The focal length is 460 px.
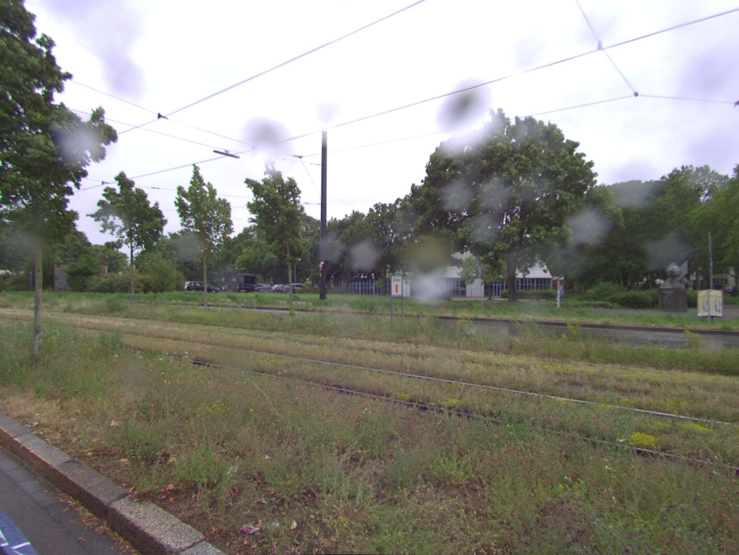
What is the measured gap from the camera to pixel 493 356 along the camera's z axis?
29.9 ft

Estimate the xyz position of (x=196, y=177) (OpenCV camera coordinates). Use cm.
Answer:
(-781, -437, 2040)

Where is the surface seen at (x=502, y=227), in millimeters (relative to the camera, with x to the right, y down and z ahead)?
(8563, -3122, 30262)

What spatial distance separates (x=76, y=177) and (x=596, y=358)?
985cm

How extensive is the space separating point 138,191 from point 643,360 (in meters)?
23.6

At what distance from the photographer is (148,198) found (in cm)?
2417

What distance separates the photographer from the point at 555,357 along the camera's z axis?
9.51 metres

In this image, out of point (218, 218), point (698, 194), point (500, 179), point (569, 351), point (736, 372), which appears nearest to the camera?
point (736, 372)

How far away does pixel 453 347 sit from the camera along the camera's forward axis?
35.6ft

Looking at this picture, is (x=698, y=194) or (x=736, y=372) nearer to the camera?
(x=736, y=372)

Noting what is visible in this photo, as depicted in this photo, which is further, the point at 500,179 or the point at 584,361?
the point at 500,179

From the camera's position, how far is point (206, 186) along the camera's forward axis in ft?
67.8

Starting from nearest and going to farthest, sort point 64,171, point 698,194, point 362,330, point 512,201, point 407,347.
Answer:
1. point 64,171
2. point 407,347
3. point 362,330
4. point 512,201
5. point 698,194

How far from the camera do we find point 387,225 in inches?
1839

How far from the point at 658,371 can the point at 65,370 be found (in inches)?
374

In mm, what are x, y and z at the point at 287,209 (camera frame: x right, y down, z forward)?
(-3140, -2497, 17336)

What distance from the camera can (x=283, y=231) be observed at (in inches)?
671

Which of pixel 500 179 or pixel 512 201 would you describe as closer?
pixel 500 179

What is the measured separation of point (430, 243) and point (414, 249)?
5.90 m

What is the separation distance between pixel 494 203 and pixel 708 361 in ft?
66.8

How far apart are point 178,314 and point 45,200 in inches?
513

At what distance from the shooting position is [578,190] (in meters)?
29.3

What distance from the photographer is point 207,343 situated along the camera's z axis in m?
11.1
